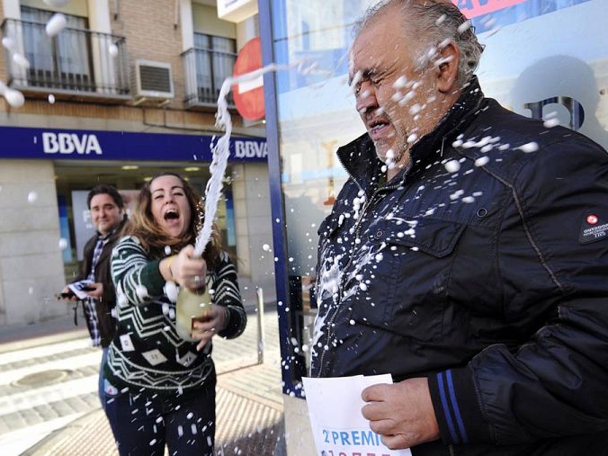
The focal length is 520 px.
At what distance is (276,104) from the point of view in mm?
3297

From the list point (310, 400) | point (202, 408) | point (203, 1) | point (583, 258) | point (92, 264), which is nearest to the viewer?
point (583, 258)

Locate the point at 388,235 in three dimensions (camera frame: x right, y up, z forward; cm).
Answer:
(22, -2, 139)

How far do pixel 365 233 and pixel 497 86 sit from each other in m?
1.09

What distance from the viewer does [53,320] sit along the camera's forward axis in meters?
10.3

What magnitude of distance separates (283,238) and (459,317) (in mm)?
2109

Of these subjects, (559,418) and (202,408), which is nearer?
(559,418)

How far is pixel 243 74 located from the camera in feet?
16.5

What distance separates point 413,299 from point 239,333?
5.44 ft

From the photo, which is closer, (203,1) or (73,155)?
(73,155)

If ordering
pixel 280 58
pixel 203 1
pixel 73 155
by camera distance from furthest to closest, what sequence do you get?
1. pixel 203 1
2. pixel 73 155
3. pixel 280 58

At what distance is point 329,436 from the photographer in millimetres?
1480

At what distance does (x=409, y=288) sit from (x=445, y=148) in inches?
15.8

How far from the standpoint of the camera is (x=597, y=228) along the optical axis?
1.12 m

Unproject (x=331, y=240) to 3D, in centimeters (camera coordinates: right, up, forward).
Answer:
(9, -4, 180)

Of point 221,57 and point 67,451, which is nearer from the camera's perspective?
point 67,451

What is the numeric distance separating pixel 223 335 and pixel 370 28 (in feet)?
5.45

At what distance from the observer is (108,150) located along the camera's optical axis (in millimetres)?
10960

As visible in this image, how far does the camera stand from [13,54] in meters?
10.1

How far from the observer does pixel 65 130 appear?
1036 centimetres

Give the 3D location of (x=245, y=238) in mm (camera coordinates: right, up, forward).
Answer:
(-1473, -270, 12994)

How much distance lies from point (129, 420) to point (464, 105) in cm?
209

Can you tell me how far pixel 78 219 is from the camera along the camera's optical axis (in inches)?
449
